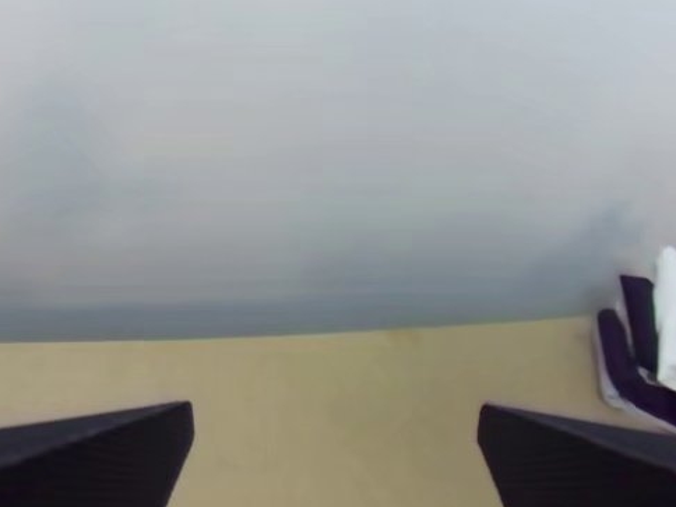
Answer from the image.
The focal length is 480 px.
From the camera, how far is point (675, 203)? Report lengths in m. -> 0.784 m
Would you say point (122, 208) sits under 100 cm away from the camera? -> Yes
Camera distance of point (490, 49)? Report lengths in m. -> 0.505 m
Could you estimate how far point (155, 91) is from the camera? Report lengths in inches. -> 17.6 in
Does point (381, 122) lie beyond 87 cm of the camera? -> No
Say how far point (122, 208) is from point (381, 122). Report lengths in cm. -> 31.9 cm
